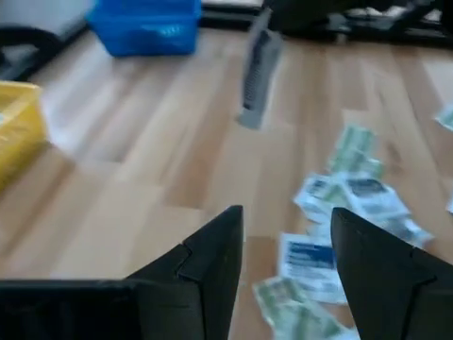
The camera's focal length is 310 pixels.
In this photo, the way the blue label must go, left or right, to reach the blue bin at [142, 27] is left.
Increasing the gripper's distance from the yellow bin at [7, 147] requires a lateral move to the right.
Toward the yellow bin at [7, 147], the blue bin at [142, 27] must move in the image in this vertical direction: down.
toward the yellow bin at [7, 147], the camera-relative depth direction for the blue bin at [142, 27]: closer
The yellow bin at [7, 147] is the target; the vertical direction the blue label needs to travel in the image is up.
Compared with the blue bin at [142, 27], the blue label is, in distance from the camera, closer.
